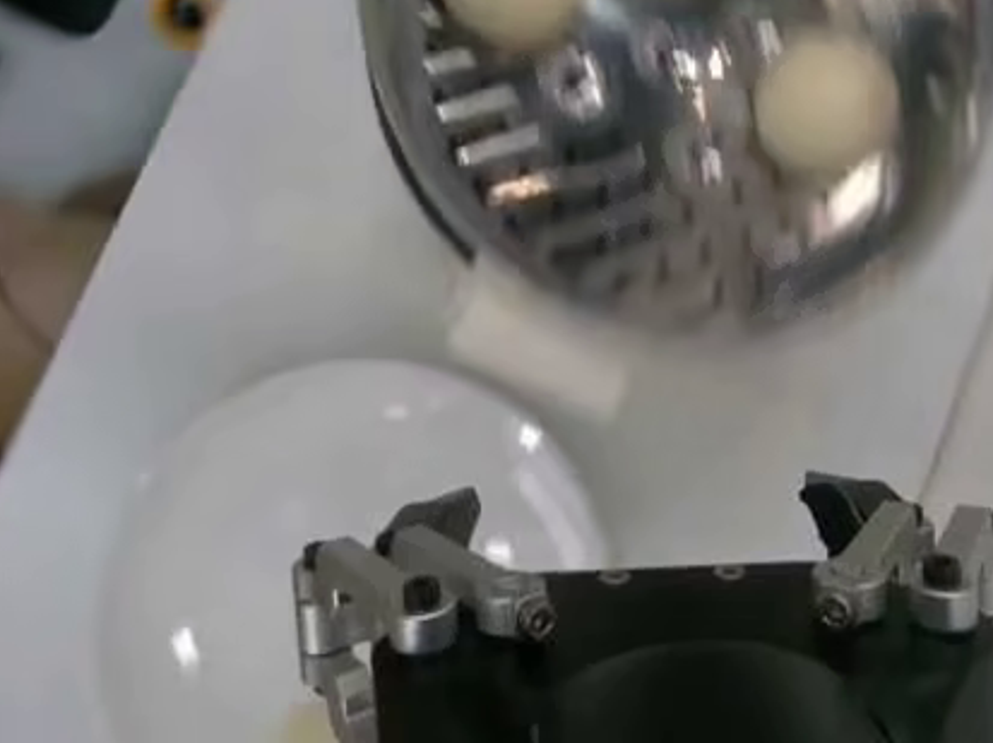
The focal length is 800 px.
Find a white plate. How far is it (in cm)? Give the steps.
Location: (347, 441)
Opposite edges: (101, 650), (532, 420)
Span in pixels = sqrt((532 - 101)^2 + (650 - 420)^2) = 489 px
Physical span ≈ 29.2 cm
Distance from the camera = focal length * physical span / span in pixels = 800 * 29.2 / 489 = 47.8 cm
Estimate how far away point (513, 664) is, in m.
0.14
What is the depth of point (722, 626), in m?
0.15
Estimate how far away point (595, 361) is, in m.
0.36
